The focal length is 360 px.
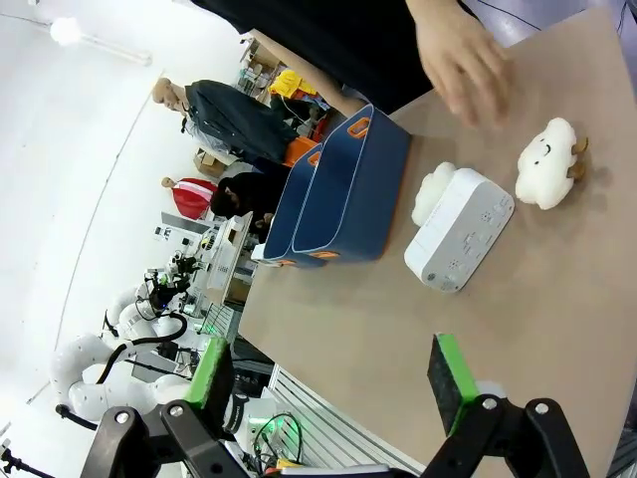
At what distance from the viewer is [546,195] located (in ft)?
0.962

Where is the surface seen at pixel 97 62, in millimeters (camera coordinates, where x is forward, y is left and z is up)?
(3914, 3128, 2585)

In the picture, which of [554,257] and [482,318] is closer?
[554,257]

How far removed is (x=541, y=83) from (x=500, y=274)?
10.25 inches

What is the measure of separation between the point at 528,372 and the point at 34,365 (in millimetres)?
5325

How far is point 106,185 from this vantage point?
412.4 centimetres

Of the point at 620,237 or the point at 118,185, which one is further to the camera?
the point at 118,185

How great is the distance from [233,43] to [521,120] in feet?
15.682

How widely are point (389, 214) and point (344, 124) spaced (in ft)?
0.759

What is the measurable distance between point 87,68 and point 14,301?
3296mm

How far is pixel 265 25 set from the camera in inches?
25.63

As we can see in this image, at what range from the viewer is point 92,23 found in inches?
137.25

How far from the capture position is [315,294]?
30.67 inches

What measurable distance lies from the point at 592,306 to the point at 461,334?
0.163m

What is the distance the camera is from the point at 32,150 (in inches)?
138.82

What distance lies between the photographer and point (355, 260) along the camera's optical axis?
0.642 meters

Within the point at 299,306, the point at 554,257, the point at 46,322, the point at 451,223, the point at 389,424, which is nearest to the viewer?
the point at 554,257

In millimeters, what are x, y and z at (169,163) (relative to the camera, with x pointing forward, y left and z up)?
(4668, 2098, 1153)

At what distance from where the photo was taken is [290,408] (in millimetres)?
990

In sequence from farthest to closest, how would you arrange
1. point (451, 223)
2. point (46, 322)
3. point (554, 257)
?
point (46, 322) → point (451, 223) → point (554, 257)

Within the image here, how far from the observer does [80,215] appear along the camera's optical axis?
12.907 feet

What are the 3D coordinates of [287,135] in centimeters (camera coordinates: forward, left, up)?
(227.4, 21.1, 71.9)

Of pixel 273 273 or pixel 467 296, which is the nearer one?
pixel 467 296
